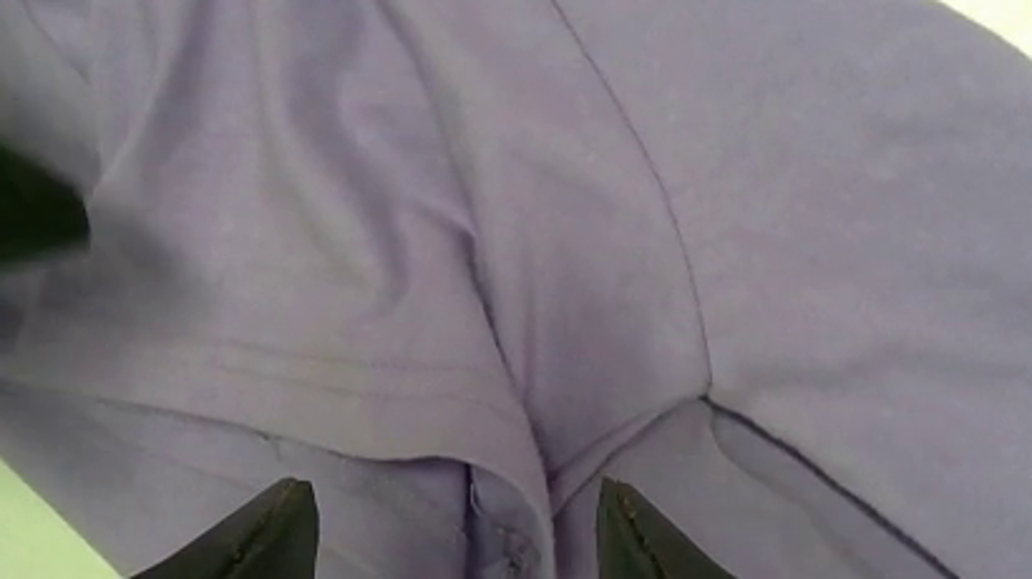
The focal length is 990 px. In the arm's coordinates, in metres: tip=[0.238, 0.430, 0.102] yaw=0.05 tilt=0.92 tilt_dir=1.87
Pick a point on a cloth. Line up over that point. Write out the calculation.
Cloth: at (522, 167)
Going straight down, the gripper lands at: (574, 471)
Error right in the picture ~ -0.015 m
Error up in the picture ~ 0.070 m
Picture right, in the arm's axes = (cos(yaw), sin(yaw)) = (cos(0.05), sin(0.05)) = (0.999, 0.050)
Picture up, in the arm's axes = (-sin(yaw), cos(yaw)) = (-0.050, 0.999)
Move = error right * picture right + error up * picture up = -0.015 * (0.999, 0.050) + 0.070 * (-0.050, 0.999) = (-0.018, 0.069) m
Goal = tip + move = (0.238, 0.430) + (-0.018, 0.069) = (0.220, 0.499) m
Length of the move = sqrt((-0.018)**2 + 0.069**2) = 0.071 m
Lined up before moving (within 0.02 m)? 0.071 >= 0.02, so no
